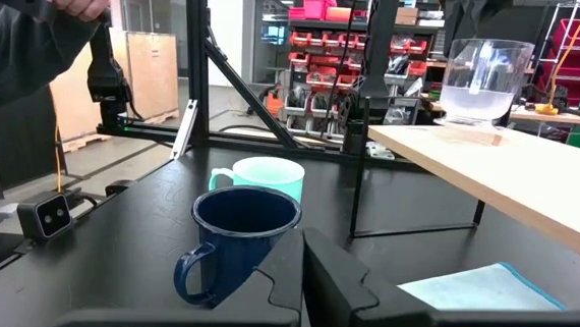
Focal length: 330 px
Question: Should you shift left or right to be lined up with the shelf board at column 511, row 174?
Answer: right

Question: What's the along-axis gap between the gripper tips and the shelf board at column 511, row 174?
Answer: 14.8 cm

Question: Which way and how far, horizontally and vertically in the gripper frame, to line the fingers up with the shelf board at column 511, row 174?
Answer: 18.1 cm right, 2.7 cm down

